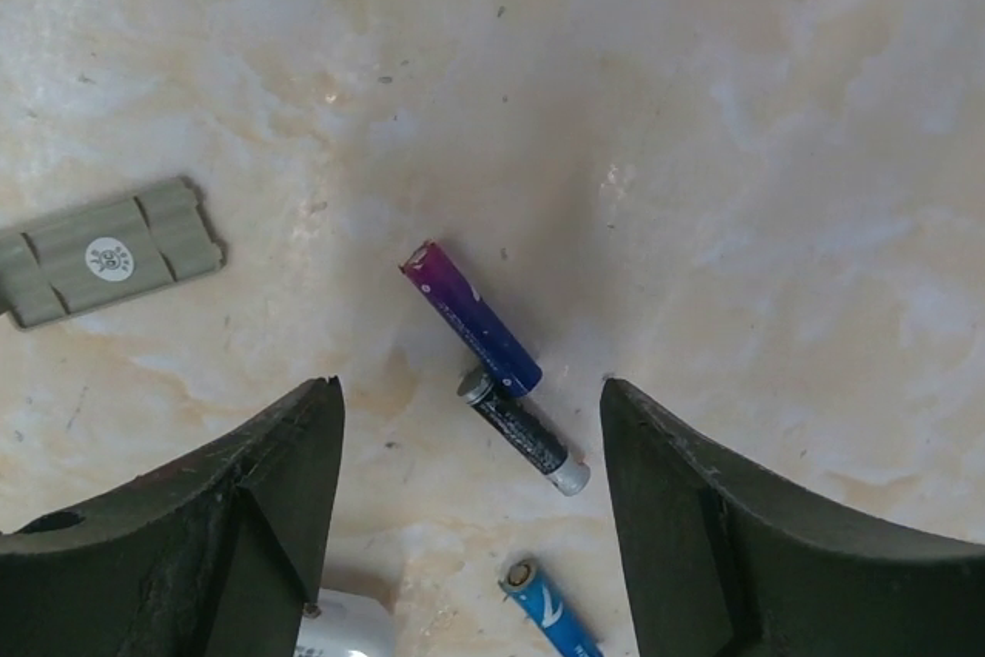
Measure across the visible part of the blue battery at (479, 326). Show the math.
Real span ≈ 4.4 cm
Opposite edges: (415, 252), (532, 388)
Span in pixels = √((532 - 415)² + (388 - 252)²) = 179 px
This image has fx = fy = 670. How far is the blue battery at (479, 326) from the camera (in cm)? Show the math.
Distance from the camera = focal length · real span / span in pixels = 670 · 4.4 / 179 = 16.5 cm
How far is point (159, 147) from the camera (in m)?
0.152
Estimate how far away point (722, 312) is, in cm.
16.9
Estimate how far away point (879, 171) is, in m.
0.157
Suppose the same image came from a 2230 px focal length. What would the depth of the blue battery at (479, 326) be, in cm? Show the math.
Distance from the camera = focal length · real span / span in pixels = 2230 · 4.4 / 179 = 54.8 cm
